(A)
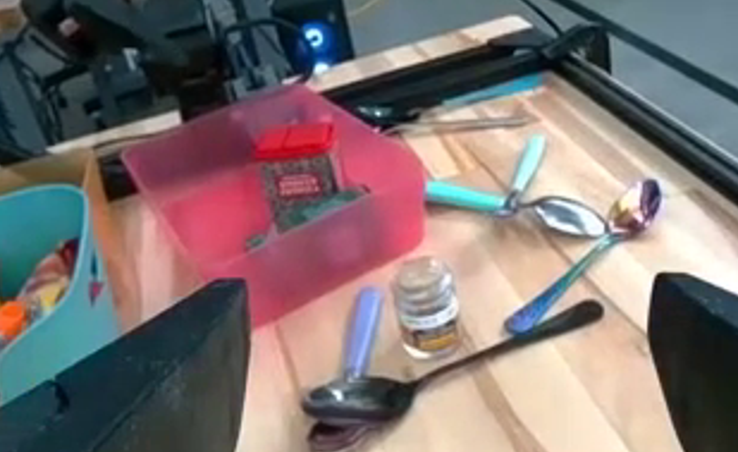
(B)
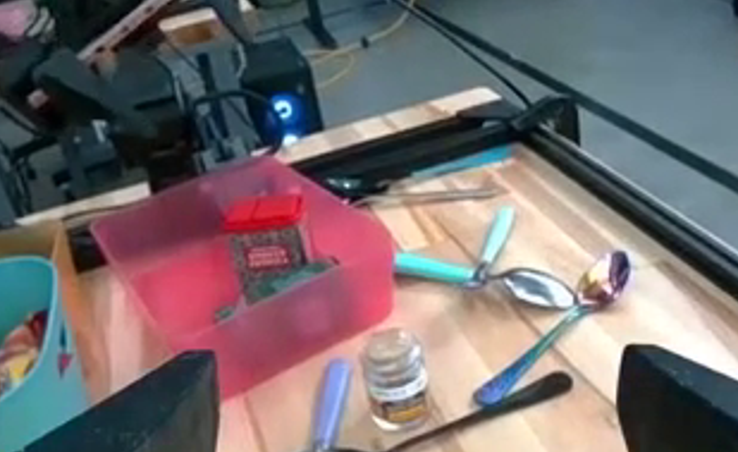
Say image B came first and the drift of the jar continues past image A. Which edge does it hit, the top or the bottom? the top
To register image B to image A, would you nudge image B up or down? up
